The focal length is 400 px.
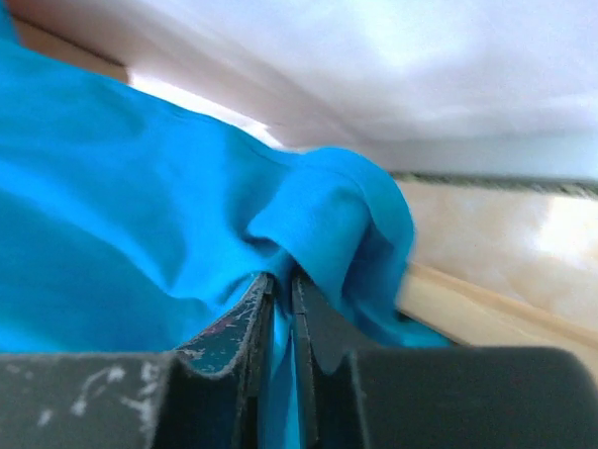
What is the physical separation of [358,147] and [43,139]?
20.4 cm

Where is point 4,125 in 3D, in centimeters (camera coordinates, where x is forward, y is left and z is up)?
(19.4, 14.7, 4.9)

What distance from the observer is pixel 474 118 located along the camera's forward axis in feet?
0.674

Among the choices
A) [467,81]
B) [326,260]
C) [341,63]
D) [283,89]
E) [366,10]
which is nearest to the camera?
[326,260]

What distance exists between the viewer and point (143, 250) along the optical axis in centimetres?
18.8

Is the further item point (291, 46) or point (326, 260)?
point (291, 46)

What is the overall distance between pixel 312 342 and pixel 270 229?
59 millimetres

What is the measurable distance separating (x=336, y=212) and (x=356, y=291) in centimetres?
3.3

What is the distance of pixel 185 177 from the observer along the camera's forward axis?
0.656ft

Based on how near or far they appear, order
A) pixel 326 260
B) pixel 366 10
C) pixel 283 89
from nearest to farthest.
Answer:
1. pixel 326 260
2. pixel 366 10
3. pixel 283 89

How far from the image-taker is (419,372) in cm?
3.4

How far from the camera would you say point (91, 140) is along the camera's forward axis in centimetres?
20.7

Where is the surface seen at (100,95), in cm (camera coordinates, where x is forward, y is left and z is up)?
(21.4, 10.8, 7.0)

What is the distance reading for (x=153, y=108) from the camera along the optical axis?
22.1 cm

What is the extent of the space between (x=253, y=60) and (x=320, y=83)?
45 mm

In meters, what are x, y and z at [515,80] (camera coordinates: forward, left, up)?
(0.169, -0.093, 0.061)

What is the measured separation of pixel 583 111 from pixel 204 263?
0.170m

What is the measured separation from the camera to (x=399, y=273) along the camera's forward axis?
14.1 centimetres

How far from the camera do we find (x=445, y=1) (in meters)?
0.141

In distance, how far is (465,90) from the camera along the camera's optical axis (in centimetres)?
19.3

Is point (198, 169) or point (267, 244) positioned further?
point (198, 169)

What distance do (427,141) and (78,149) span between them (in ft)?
0.635

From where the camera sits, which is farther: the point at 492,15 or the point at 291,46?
the point at 291,46
